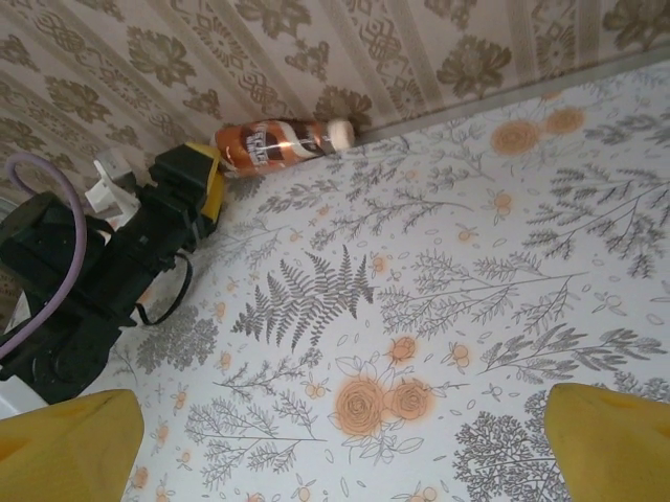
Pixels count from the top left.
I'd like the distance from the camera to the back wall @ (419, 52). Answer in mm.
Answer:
382
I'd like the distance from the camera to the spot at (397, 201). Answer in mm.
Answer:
392
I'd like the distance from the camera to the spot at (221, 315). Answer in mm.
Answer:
433
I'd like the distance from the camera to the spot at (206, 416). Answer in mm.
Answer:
385
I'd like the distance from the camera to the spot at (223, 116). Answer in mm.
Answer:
478
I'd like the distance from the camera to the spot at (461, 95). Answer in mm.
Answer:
422
